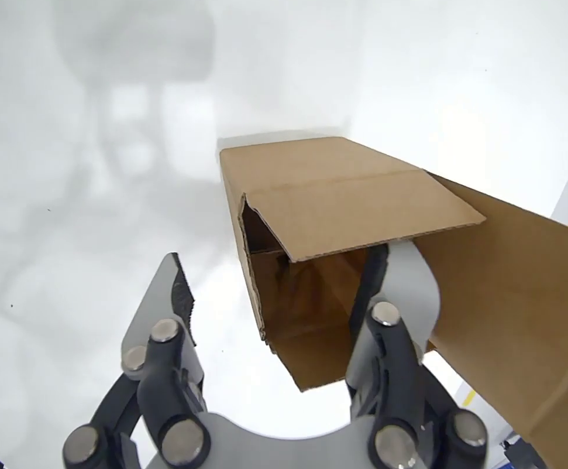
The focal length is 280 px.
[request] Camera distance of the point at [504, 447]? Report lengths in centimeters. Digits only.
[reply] 331.4
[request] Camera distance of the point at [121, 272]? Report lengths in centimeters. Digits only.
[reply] 20.2
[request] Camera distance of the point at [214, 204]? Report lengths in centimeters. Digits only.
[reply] 19.6
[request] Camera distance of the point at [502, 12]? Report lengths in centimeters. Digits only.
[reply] 18.1
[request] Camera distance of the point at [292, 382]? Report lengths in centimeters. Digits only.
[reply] 31.4
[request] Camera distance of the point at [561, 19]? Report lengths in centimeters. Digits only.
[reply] 19.1
